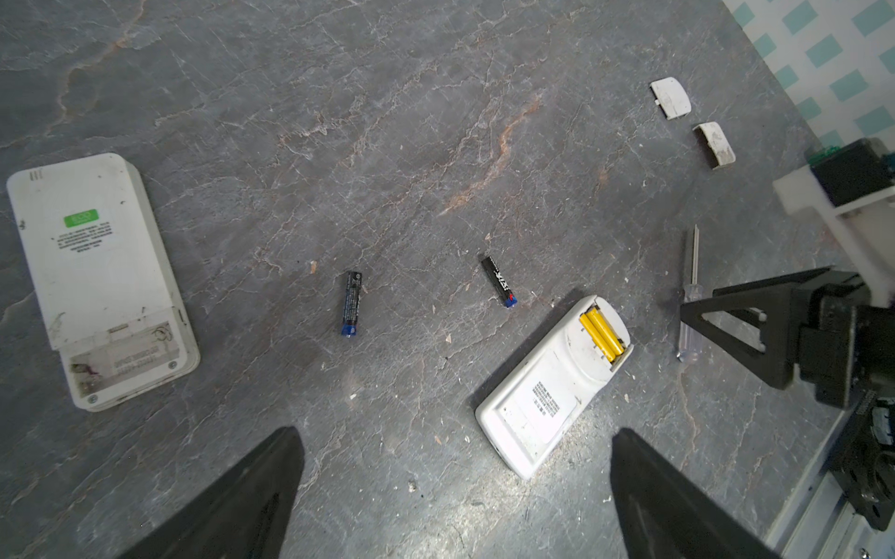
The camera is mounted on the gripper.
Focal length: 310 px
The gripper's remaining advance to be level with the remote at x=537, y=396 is 0.107 metres.
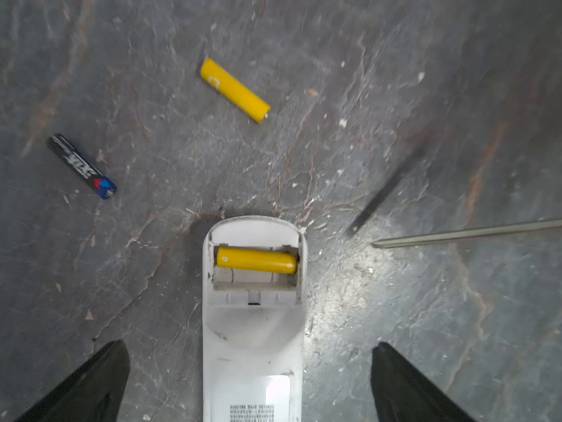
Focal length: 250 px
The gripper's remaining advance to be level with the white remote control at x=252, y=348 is 0.031 metres.
